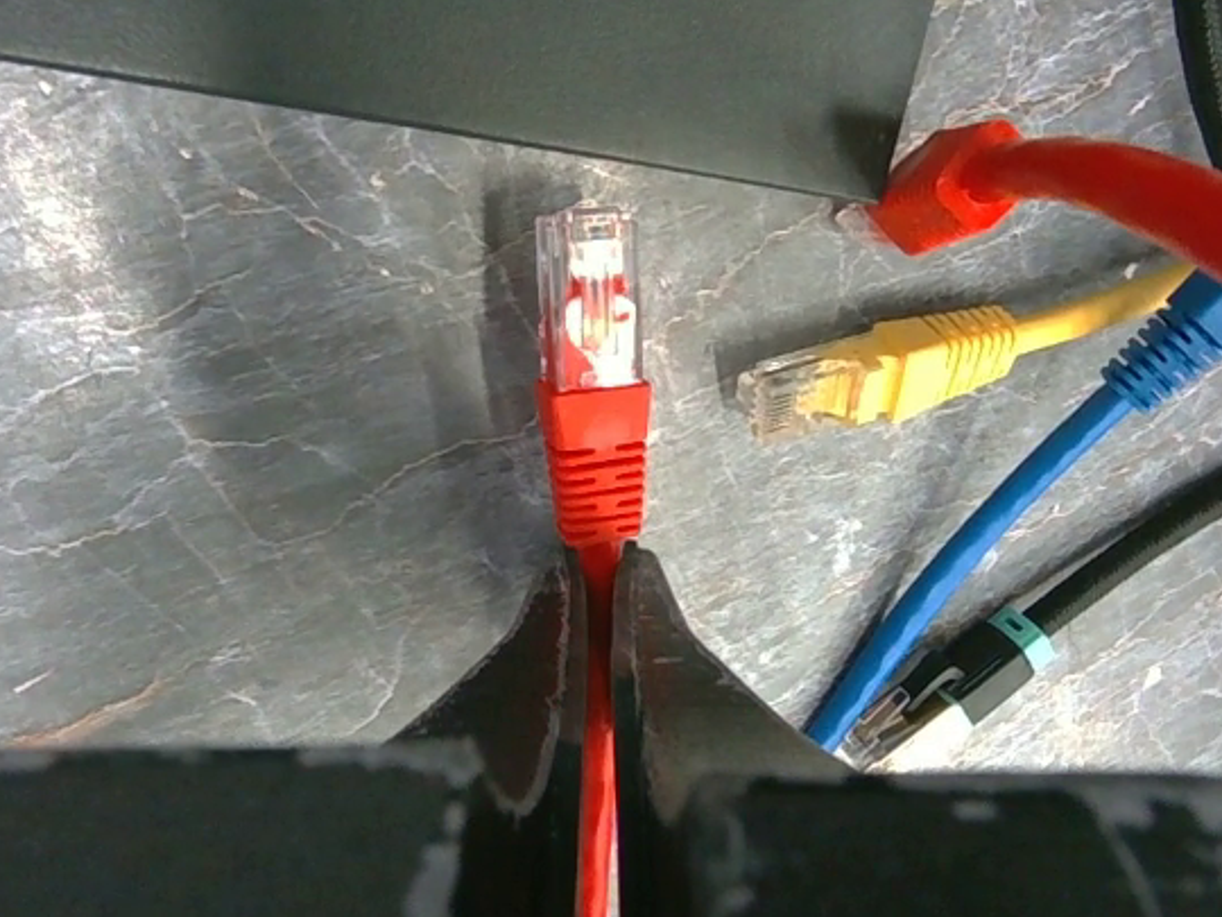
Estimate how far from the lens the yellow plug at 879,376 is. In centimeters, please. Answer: I'd estimate 14.2 cm.
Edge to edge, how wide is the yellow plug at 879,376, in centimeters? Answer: Around 1.4 cm across.
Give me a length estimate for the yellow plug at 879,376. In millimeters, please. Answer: close to 44 mm
